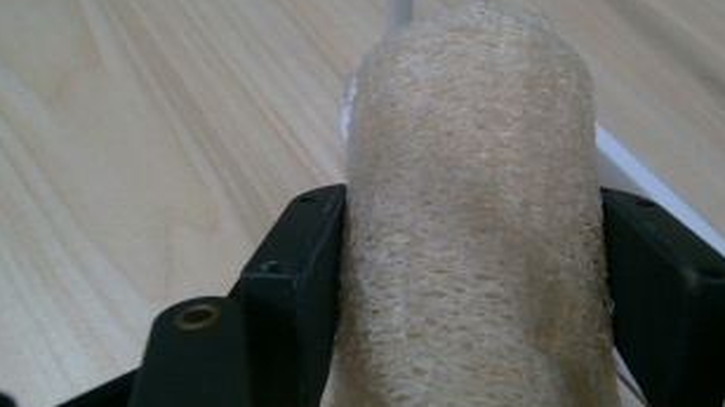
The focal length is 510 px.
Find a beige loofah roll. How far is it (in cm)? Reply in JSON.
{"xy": [476, 382], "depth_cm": 6.0}
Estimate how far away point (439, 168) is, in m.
0.069
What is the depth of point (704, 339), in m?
0.066
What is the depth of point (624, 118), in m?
0.173
